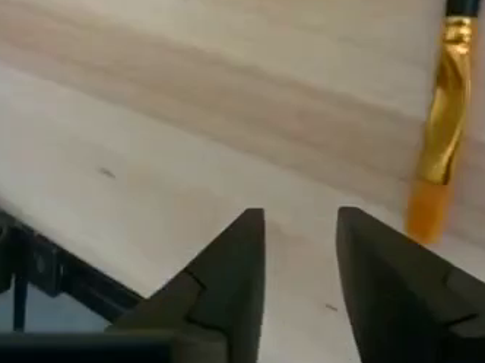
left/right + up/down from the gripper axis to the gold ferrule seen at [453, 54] Move 3.2 cm to the right and 3.9 cm up.
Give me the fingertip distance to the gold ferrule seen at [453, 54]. My estimate: 5.2 cm.
